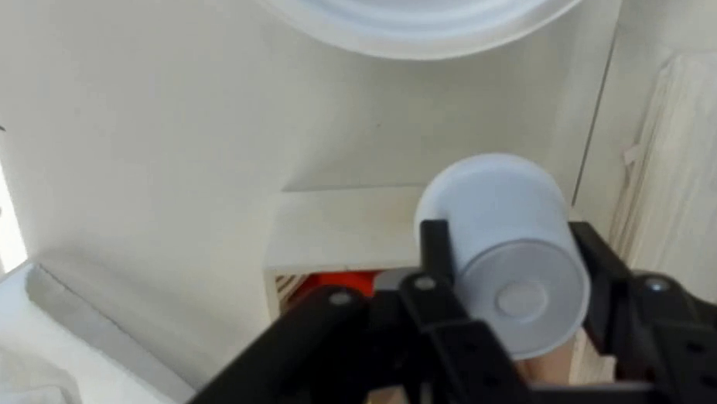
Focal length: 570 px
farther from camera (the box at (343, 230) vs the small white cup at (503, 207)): the box
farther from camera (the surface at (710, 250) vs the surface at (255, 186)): the surface at (255, 186)
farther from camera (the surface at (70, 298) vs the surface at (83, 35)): the surface at (70, 298)
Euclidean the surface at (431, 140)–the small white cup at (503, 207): 110mm
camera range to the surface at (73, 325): 277mm
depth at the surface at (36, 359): 284mm
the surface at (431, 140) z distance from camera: 258mm
